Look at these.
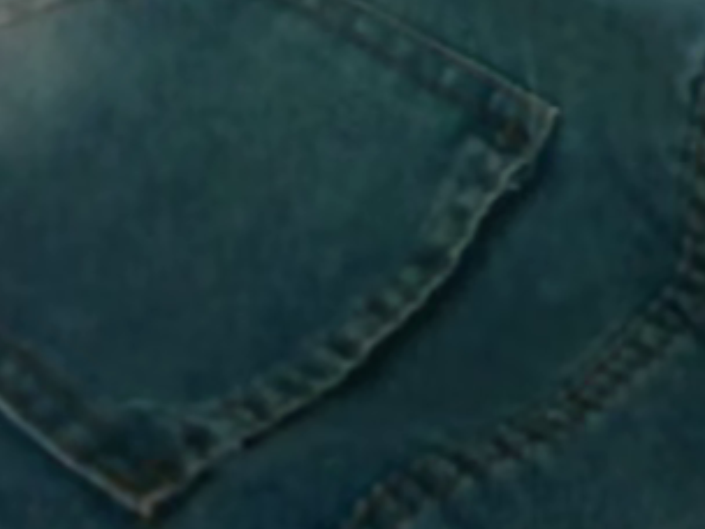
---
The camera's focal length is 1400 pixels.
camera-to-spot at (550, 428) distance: 0.252 m.
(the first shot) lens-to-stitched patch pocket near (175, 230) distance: 0.291 m.
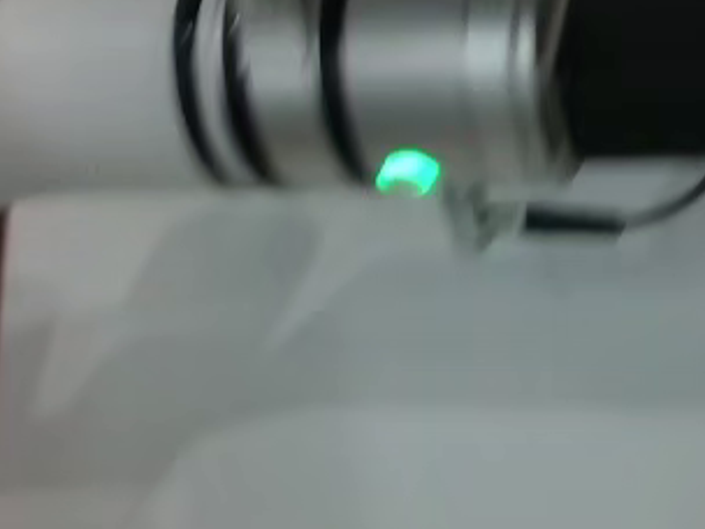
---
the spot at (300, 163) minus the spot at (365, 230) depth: -0.147 m.
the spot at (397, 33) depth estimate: 0.284 m.
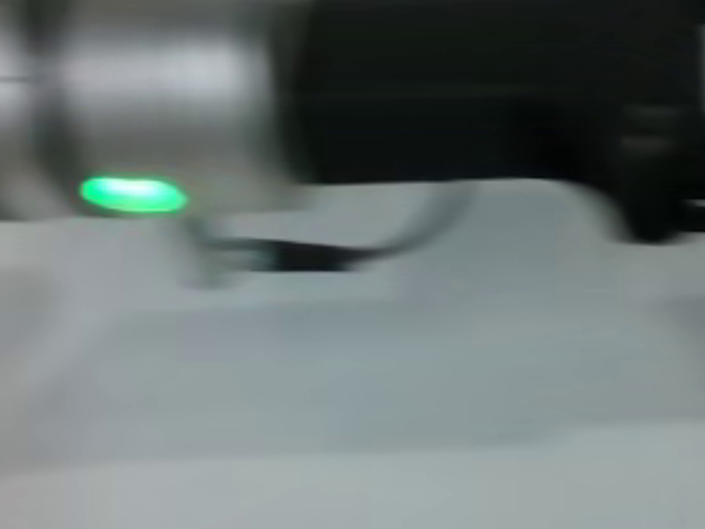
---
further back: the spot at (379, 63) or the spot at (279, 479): The spot at (279, 479).
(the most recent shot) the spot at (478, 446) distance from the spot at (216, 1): 0.145 m.
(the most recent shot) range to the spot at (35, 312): 0.457 m.
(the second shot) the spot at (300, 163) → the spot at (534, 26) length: 0.061 m.
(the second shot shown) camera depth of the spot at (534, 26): 0.278 m.
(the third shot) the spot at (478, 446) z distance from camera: 0.376 m.
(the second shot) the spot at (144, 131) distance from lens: 0.314 m.
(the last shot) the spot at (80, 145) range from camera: 0.300 m.
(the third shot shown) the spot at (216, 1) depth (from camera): 0.295 m.
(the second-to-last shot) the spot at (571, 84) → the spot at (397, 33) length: 0.037 m.
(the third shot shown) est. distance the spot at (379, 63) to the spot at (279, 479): 0.140 m.
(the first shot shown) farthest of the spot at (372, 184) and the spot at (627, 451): The spot at (372, 184).
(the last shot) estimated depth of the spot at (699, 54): 0.276 m.
